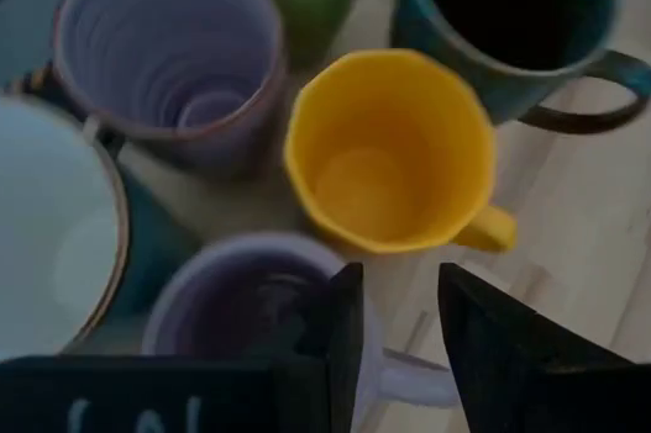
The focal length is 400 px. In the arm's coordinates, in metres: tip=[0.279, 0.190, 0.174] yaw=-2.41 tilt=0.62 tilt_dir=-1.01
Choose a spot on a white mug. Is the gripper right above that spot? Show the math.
White mug: at (36, 236)
Spot straight below the gripper: (357, 306)
Offset right in the image ≈ -0.107 m
Offset up in the image ≈ 0.014 m
Image right, in the arm's axes = (cos(yaw), sin(yaw)) = (cos(-2.41), sin(-2.41)) = (-0.744, -0.668)
Image up, in the arm's axes = (-sin(yaw), cos(yaw)) = (0.668, -0.744)
Move = offset right × image right + offset up × image up = -0.107 × (-0.744, -0.668) + 0.014 × (0.668, -0.744) = (0.089, 0.061) m
Goal = tip + move = (0.279, 0.190) + (0.089, 0.061) = (0.368, 0.251) m
Distance to move = √(0.089² + 0.061²) = 0.108 m
Lined up (within 0.02 m)? 0.108 ≥ 0.02, so no
